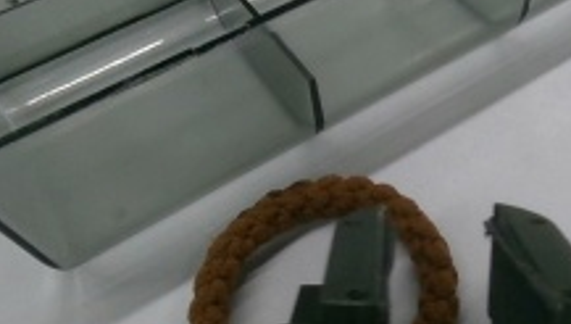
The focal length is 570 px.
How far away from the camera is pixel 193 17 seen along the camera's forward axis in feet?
0.550

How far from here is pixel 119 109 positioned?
0.098 m

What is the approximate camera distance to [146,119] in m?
0.102

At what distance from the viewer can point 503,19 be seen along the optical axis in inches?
5.34

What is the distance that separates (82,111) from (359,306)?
2.09 inches

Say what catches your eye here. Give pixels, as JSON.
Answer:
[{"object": "clear smoky compartment box", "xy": [124, 154]}, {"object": "brown braided ring", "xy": [217, 288]}]

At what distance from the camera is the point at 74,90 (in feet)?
0.532

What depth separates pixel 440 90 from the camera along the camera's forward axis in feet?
0.475

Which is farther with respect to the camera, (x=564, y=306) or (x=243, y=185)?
(x=243, y=185)

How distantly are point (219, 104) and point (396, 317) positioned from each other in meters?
0.054

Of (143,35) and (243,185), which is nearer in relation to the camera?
(243,185)

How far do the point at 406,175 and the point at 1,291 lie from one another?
0.093m

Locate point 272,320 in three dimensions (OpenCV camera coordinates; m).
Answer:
(-0.002, 0.029, 0.106)

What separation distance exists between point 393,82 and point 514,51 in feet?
0.132

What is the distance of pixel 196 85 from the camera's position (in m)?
0.102

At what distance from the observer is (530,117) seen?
0.135 meters

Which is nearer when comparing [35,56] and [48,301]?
[48,301]

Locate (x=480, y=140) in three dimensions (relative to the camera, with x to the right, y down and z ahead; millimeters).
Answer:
(47, -5, 133)
